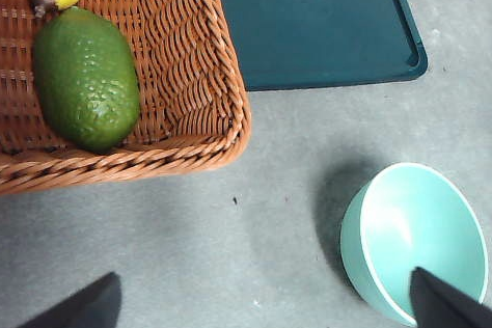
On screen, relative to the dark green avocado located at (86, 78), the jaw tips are lower.
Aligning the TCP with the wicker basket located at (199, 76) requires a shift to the left.
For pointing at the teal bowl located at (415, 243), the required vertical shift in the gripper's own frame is down.
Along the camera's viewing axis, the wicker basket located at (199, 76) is 31 centimeters out.
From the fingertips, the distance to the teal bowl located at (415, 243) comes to 32 centimeters.
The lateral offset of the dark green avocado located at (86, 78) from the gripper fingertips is 10 centimeters to the left.
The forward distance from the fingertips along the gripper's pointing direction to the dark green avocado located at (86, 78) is 15 centimeters.
